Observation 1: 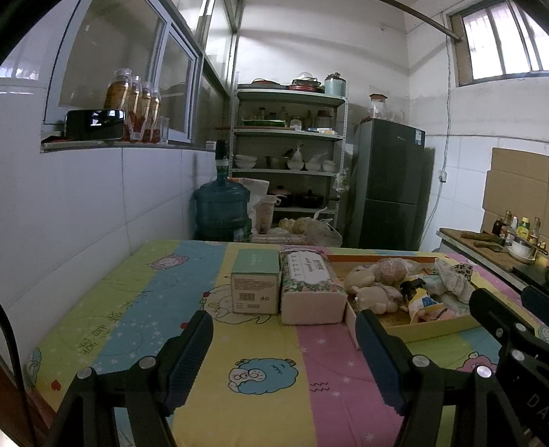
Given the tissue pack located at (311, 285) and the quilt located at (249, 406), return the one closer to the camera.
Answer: Going with the quilt.
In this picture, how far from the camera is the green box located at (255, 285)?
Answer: It's 306 millimeters away.
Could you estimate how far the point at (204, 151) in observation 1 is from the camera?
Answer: Roughly 1253 millimeters.
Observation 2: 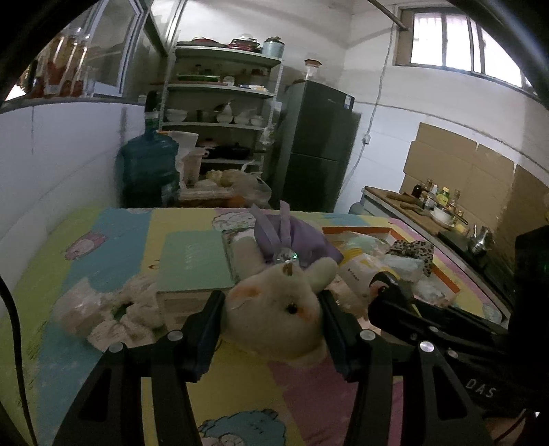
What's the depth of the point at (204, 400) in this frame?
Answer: Maybe 129 millimeters.
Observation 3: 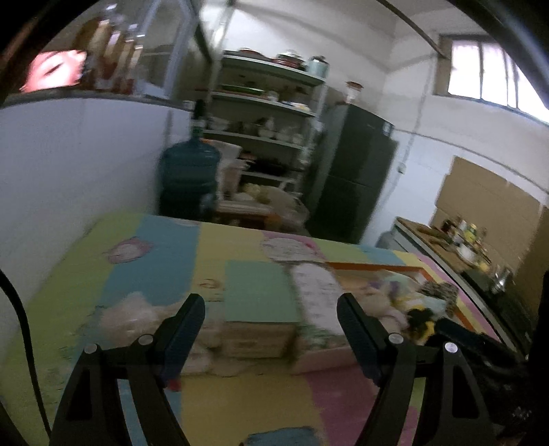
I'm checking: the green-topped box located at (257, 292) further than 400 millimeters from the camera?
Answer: no
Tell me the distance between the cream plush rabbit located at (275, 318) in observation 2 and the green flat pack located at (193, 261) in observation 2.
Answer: Close to 114 millimeters.
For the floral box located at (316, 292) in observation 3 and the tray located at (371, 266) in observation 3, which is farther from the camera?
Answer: The tray is the more distant one.
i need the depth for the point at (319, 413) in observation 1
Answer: That's 165 millimeters.
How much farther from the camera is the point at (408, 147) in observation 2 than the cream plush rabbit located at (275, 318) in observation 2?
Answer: The point at (408, 147) in observation 2 is 1285 millimeters farther back.
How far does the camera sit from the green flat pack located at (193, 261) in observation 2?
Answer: Close to 177 millimeters.
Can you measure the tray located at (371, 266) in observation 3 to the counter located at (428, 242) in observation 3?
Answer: Approximately 871 millimeters.
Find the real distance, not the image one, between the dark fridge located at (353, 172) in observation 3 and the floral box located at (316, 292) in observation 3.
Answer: Close to 1879 millimeters.
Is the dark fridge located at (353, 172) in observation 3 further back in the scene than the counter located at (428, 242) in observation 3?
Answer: yes
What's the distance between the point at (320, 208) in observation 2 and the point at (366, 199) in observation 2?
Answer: Estimated: 986 millimeters.
